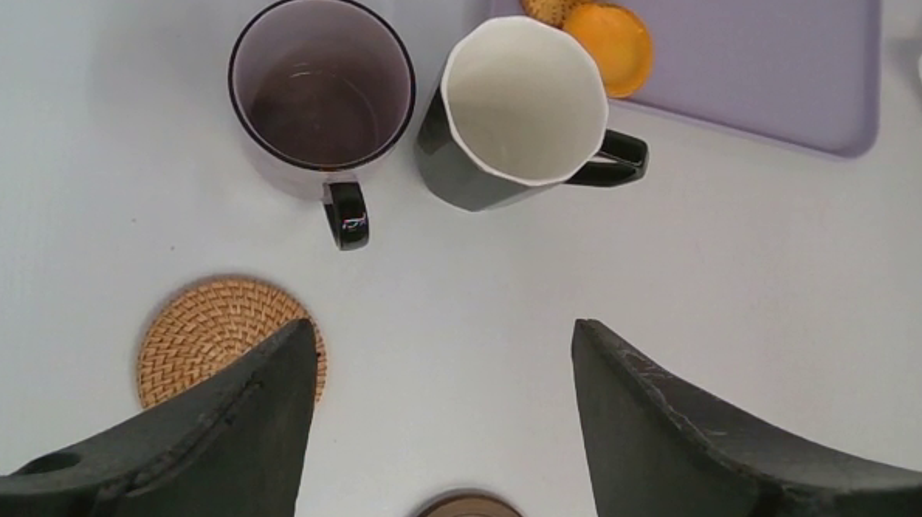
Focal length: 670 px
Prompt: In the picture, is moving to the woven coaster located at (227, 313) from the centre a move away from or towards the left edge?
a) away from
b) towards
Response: b

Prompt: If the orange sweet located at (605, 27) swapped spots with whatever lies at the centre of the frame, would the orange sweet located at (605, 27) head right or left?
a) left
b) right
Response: a

